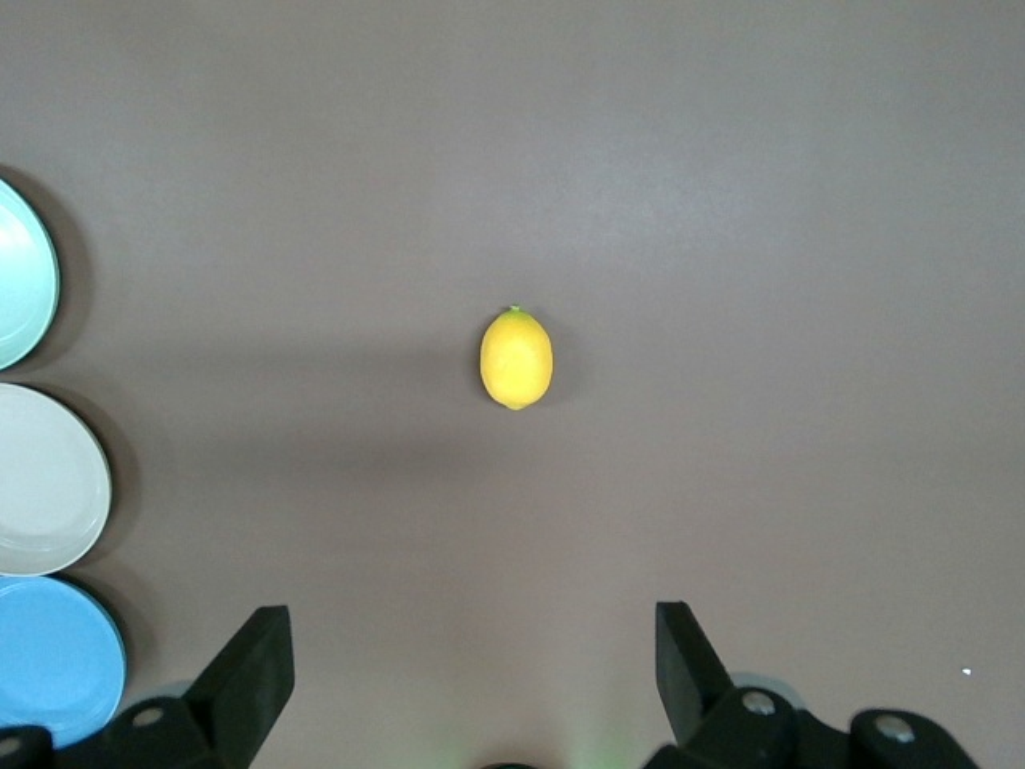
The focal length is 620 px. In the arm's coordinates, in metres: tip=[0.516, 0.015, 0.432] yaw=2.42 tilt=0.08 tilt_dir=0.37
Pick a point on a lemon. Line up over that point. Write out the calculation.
Lemon: pixel (518, 361)
Going straight down, the gripper lands at: (514, 379)
Error right in the image ≈ 0.004 m
Error up in the image ≈ 0.015 m
Image right, in the arm's axes = (cos(yaw), sin(yaw)) = (cos(2.42), sin(2.42)) = (-0.751, 0.661)
Image up, in the arm's axes = (-sin(yaw), cos(yaw)) = (-0.661, -0.751)
Move = error right × image right + error up × image up = 0.004 × (-0.751, 0.661) + 0.015 × (-0.661, -0.751) = (-0.013, -0.009) m
Goal = tip + move = (0.516, 0.015) + (-0.013, -0.009) = (0.503, 0.006) m
Length of the move = √((-0.013)² + (-0.009)²) = 0.016 m
Already lined up (within 0.02 m)? 0.016 < 0.02, so yes
